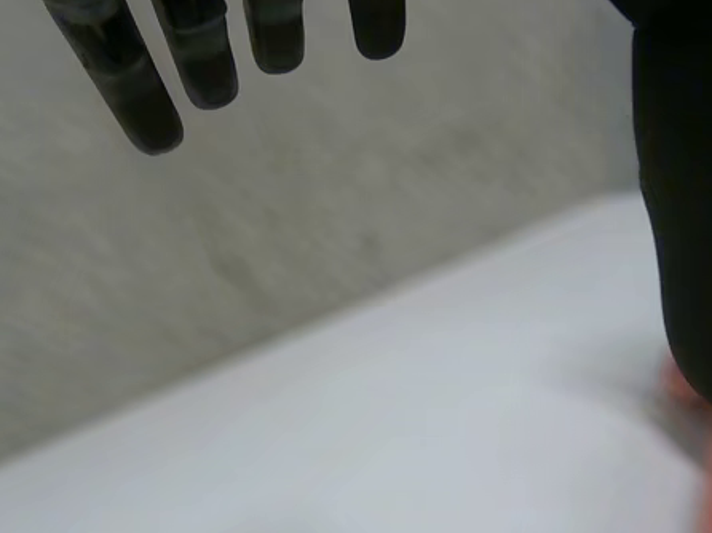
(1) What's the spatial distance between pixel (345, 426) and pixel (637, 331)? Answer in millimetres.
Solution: 267
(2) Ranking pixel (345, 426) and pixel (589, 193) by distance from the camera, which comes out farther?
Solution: pixel (589, 193)
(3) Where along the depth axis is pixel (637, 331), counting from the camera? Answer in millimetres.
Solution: 532
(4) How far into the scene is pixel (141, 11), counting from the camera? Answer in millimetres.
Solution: 687
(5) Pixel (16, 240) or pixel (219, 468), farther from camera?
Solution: pixel (16, 240)
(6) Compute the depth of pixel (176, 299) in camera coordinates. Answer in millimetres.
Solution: 731
